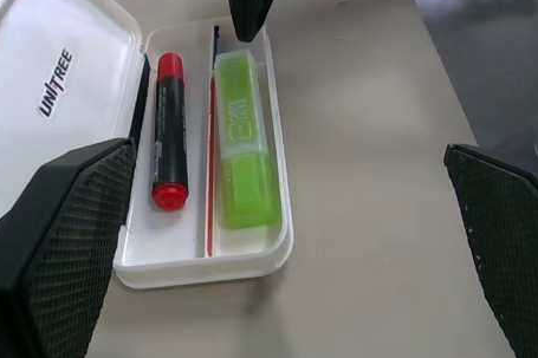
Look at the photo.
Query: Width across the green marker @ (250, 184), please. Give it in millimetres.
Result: 24 mm
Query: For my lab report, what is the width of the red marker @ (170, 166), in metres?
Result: 0.016 m
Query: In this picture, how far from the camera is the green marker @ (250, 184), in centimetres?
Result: 23.2 cm
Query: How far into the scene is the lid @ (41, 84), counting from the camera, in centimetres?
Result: 23.9 cm
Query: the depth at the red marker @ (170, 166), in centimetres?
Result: 24.7 cm
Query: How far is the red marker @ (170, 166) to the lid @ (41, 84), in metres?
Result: 0.078 m
